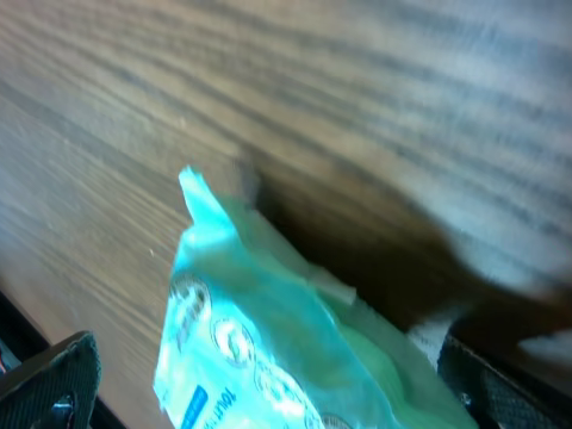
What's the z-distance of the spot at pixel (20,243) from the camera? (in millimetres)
292
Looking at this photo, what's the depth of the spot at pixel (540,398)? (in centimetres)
6.5
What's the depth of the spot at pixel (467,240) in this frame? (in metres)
0.084
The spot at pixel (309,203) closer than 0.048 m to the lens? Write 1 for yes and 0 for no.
0
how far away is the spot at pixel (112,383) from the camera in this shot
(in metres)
0.298
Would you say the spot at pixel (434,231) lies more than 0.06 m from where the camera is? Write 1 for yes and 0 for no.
1
